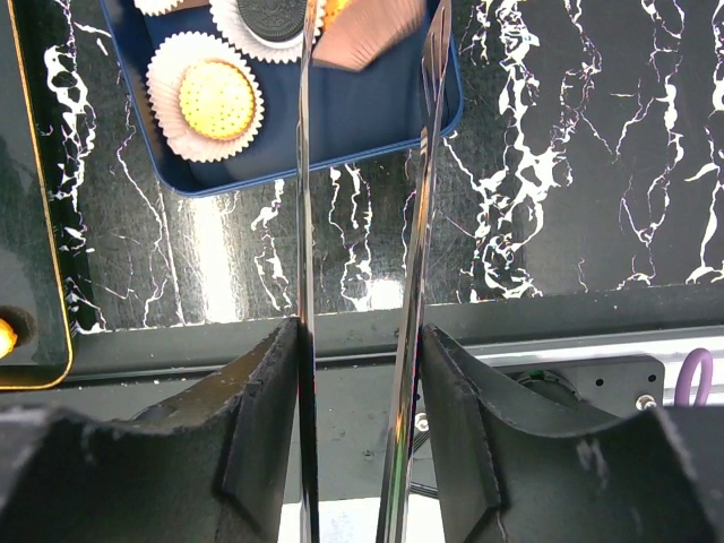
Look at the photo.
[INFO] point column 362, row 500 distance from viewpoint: 36.5 centimetres
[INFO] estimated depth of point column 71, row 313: 33.6 centimetres
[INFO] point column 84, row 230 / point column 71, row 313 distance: 6.7 centimetres
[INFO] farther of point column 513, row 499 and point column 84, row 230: point column 84, row 230
